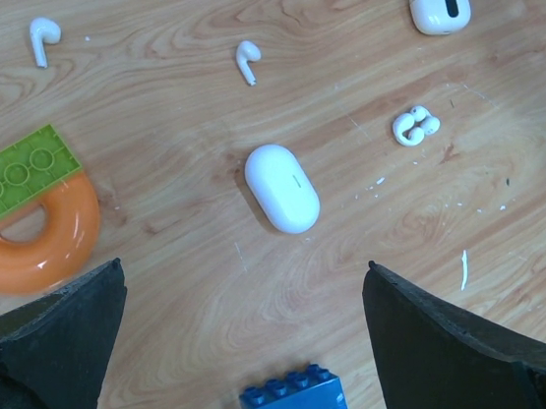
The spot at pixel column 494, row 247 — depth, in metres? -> 0.382 metres
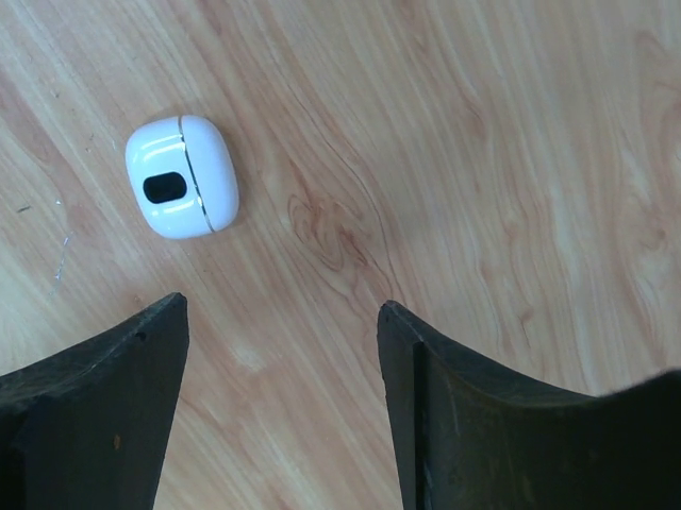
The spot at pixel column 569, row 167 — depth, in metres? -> 0.237 metres
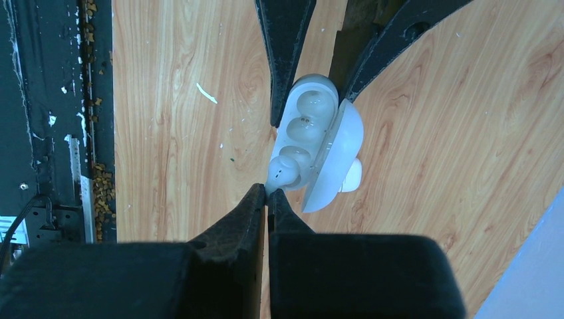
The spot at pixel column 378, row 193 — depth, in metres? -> 0.447 metres
